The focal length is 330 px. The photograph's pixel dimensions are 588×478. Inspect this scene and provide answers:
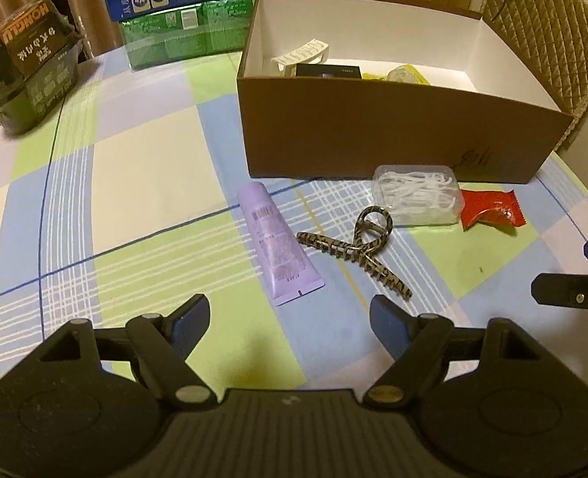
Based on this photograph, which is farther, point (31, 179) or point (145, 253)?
point (31, 179)

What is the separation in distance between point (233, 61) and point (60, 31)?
299mm

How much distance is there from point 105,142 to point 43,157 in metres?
0.109

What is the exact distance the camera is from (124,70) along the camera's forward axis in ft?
1.483

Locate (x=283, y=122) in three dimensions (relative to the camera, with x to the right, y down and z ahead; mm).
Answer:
(-9, -99, 267)

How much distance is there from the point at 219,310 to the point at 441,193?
0.233 m

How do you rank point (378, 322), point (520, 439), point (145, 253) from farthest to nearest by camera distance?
1. point (145, 253)
2. point (378, 322)
3. point (520, 439)

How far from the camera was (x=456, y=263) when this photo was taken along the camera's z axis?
28.6 centimetres

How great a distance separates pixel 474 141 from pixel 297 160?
0.179 meters

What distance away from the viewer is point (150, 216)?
31.0 cm

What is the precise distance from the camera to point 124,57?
475 mm

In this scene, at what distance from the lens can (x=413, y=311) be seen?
0.263m

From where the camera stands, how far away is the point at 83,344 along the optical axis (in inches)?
2.90

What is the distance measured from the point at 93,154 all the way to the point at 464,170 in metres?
0.446

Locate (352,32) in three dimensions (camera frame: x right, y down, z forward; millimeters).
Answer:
(87, -302, 409)

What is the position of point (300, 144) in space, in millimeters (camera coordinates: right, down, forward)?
(6, -86, 291)

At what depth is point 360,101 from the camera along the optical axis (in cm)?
24.5

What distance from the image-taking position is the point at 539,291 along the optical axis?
6.13 inches

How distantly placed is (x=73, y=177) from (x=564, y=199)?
0.633m

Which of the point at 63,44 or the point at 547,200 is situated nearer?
the point at 547,200

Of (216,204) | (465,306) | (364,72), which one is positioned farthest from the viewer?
(364,72)

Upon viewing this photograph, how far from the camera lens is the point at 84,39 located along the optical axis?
0.970 m
